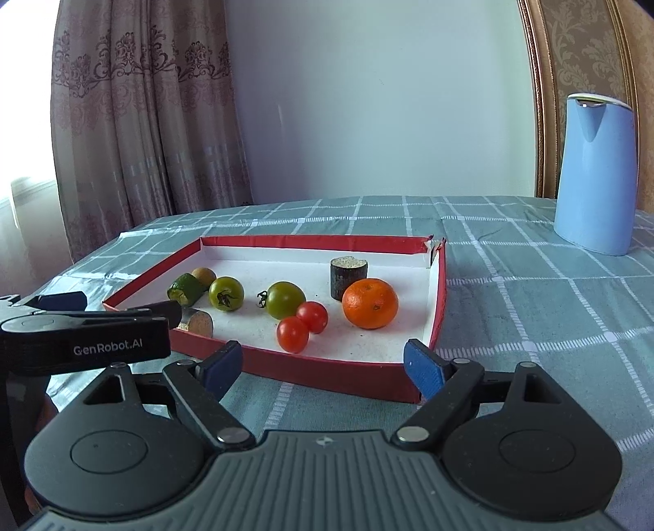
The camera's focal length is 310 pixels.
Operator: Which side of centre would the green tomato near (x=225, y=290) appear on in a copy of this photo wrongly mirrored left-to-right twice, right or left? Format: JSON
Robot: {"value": "left"}
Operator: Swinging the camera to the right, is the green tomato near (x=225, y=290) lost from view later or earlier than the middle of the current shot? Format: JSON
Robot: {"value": "earlier"}
